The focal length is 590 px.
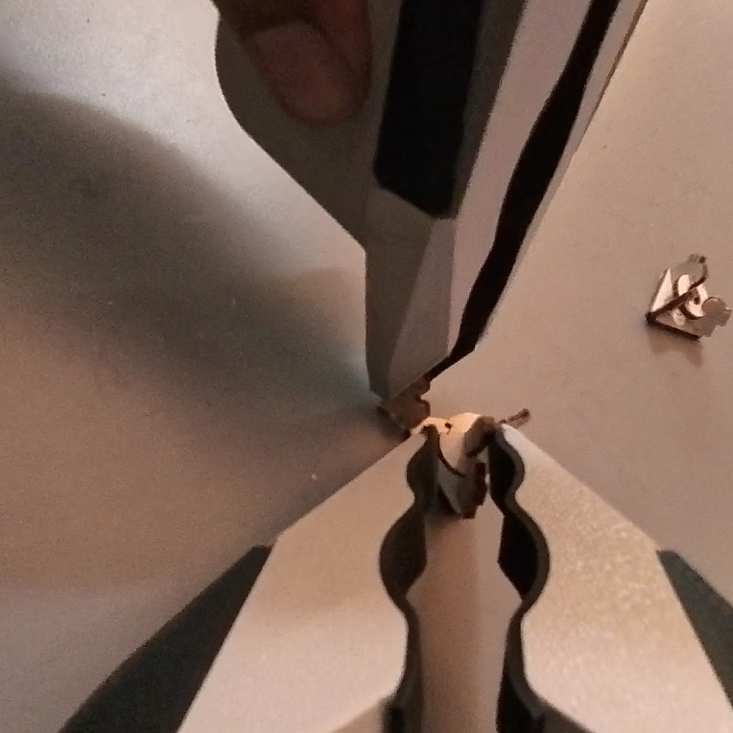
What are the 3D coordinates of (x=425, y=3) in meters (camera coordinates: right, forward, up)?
(0.008, 0.077, 0.040)

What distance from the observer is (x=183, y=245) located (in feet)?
0.52

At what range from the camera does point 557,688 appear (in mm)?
63

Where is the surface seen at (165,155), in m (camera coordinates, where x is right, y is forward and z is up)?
(-0.046, 0.168, 0.048)

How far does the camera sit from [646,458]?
191mm

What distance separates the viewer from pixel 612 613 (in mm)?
73

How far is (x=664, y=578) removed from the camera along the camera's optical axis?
77 millimetres

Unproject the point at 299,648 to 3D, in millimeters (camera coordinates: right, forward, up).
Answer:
(-8, 74, -37)

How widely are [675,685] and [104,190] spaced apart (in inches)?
6.08

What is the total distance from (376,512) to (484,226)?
5.4 centimetres

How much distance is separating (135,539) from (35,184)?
3.14 inches

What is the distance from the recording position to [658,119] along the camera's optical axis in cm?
27.1

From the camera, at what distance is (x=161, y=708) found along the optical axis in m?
0.07

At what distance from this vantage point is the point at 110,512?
0.13 meters

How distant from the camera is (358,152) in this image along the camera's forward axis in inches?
4.48
